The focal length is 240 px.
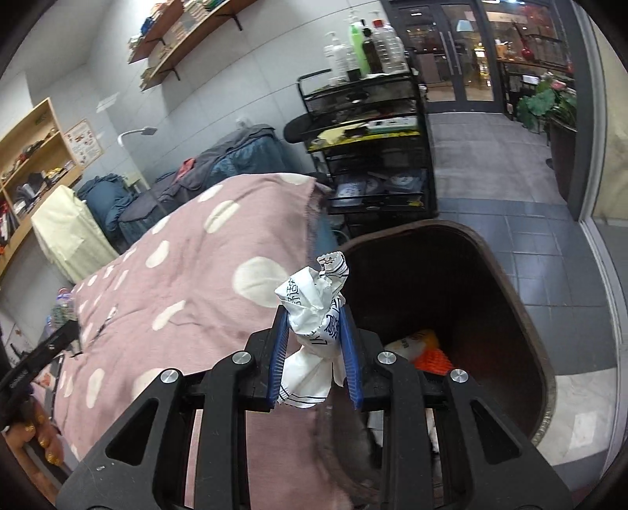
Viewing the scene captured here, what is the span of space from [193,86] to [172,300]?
1.657 metres

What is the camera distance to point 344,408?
212 mm

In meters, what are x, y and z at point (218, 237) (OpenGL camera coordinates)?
(-0.148, 0.026, -0.348)

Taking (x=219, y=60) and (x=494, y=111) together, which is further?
(x=494, y=111)

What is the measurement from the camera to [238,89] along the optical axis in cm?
117.0

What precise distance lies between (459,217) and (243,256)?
1332mm

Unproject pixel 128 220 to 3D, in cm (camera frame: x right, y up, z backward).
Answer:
(-147.3, 26.3, -147.5)

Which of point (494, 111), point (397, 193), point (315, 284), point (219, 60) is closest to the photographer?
point (315, 284)

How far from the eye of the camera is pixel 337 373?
123mm

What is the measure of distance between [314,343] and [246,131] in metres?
1.299

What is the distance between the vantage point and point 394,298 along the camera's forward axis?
1.229 ft

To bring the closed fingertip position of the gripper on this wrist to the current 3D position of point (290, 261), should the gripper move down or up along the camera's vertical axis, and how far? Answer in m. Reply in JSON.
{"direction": "up", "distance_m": 0.027}

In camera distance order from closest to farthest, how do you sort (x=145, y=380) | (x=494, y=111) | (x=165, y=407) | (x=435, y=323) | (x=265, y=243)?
(x=165, y=407) → (x=145, y=380) → (x=265, y=243) → (x=435, y=323) → (x=494, y=111)

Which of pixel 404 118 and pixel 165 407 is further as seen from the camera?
pixel 404 118

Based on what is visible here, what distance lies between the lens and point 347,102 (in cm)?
60.9

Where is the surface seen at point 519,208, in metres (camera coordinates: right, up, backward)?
(1.251, 0.276, -1.061)

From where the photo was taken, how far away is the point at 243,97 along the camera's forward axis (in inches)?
47.32

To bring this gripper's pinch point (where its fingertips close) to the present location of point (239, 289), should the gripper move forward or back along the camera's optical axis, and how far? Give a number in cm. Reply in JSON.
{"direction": "forward", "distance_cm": 10.9}

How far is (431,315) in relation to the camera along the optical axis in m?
0.400

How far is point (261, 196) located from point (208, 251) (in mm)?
130

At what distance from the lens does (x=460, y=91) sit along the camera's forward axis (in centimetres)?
269.3

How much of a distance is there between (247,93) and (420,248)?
4.591 feet

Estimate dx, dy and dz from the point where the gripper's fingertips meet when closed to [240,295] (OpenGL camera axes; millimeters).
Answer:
(-76, -5, -104)

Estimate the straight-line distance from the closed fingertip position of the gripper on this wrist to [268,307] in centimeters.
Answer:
11.7

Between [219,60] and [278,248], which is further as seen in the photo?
[219,60]

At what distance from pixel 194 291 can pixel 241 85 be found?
140.7 centimetres

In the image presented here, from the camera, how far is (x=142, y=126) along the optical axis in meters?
1.734
